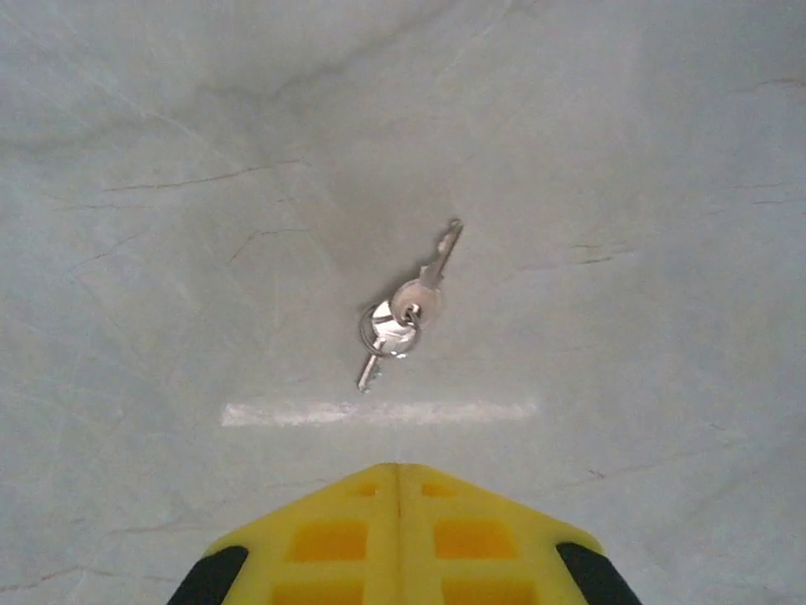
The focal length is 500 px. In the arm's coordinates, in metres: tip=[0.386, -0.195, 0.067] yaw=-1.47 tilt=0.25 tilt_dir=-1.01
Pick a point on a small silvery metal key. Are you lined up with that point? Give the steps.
Small silvery metal key: pixel (404, 309)
Going straight down, the gripper lands at: (360, 375)
Error right in the image ≈ 0.013 m
Error up in the image ≈ 0.019 m
Image right, in the arm's axes = (cos(yaw), sin(yaw)) = (cos(-1.47), sin(-1.47)) = (0.101, -0.995)
Image up, in the arm's axes = (-sin(yaw), cos(yaw)) = (0.995, 0.101)
Move = error right · image right + error up · image up = 0.013 · (0.101, -0.995) + 0.019 · (0.995, 0.101) = (0.020, -0.011) m
Target = tip + move = (0.386, -0.195) + (0.020, -0.011) = (0.406, -0.206) m
Length of the move = √(0.020² + (-0.011)²) = 0.023 m
Lined up (within 0.02 m)? 0.023 ≥ 0.02, so no
